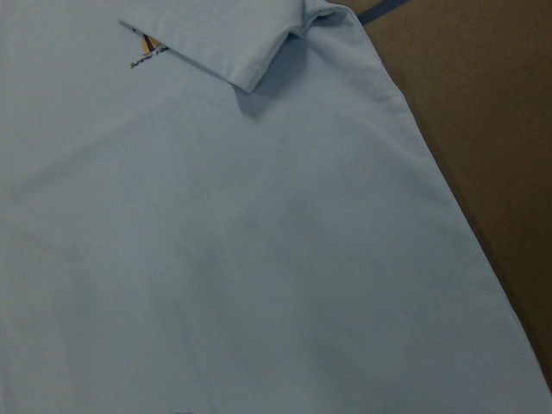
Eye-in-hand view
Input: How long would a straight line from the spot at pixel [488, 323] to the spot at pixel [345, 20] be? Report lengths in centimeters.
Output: About 21.8 cm.
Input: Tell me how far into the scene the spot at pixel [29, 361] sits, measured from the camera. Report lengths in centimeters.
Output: About 32.3 cm.
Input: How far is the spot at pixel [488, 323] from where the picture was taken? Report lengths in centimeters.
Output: About 22.3 cm.
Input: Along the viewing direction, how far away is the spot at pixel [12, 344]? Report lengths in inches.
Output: About 13.1 in.
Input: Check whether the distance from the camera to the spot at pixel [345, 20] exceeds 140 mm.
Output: Yes.
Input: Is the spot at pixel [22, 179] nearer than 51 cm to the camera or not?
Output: Yes.
